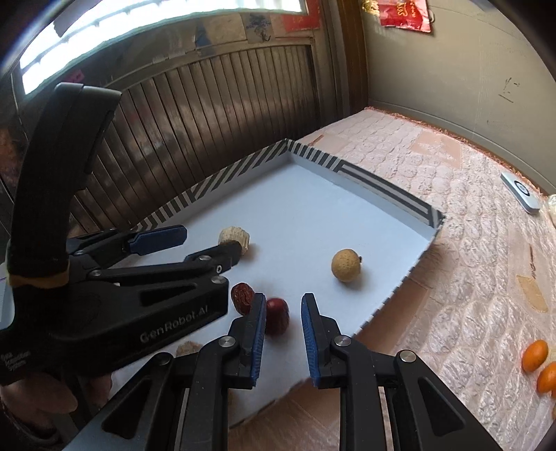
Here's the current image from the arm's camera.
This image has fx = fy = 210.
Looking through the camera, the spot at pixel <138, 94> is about 213 millimetres away.
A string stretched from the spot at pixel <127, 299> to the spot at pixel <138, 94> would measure 337 millimetres.
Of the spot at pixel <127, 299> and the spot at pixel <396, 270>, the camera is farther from the spot at pixel <396, 270>.
